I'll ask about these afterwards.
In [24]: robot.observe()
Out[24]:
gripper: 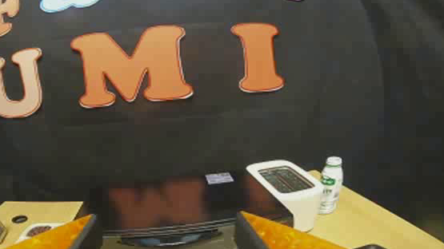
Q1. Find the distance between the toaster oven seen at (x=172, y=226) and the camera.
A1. 36.9 cm

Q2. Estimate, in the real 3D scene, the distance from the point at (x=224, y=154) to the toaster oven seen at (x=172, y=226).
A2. 55.3 cm

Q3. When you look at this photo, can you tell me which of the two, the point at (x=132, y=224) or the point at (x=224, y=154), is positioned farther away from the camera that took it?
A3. The point at (x=224, y=154)

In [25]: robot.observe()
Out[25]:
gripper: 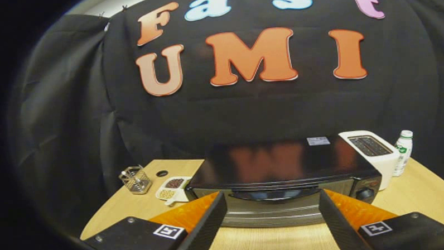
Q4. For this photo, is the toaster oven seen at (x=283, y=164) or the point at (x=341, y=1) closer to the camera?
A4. The toaster oven seen at (x=283, y=164)

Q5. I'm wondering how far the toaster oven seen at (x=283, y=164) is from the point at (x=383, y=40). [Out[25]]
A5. 82.4 cm

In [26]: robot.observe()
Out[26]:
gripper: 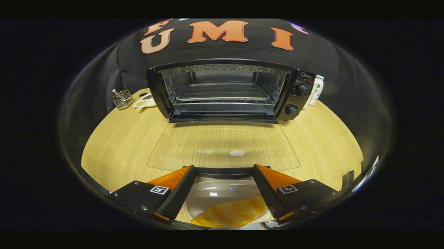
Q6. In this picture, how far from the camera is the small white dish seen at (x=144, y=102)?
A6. 41.1 cm

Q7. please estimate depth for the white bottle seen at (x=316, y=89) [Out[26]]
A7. 36.4 cm

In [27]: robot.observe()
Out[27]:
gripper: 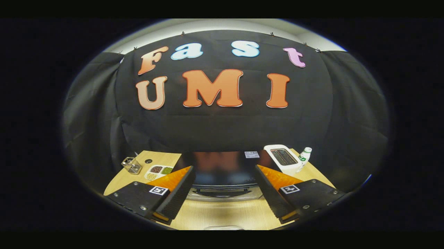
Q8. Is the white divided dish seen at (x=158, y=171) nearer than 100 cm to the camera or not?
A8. Yes

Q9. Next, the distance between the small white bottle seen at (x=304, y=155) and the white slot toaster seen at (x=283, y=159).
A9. 14.1 cm

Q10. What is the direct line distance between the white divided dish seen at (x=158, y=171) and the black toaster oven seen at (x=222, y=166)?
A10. 42.2 cm

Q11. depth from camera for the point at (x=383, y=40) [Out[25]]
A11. 50.0 cm

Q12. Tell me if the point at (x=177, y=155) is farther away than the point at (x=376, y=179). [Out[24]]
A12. No

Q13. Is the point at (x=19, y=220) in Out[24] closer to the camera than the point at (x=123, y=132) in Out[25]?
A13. Yes

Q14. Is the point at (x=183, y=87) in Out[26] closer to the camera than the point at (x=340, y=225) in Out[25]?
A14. No

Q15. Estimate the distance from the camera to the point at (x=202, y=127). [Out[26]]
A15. 30.3 cm

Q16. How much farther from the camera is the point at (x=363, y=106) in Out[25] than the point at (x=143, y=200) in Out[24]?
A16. 17.5 cm

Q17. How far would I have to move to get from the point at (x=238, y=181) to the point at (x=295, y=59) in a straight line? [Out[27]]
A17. 95.4 cm

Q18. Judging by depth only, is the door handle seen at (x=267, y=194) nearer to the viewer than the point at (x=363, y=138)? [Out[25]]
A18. Yes

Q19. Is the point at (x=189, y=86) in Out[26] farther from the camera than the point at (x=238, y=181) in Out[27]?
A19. Yes

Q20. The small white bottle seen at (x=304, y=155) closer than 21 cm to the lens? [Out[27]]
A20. No

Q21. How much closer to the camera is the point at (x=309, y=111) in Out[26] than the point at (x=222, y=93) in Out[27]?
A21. 28.4 cm

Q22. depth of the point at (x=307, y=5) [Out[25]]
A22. 54.9 cm

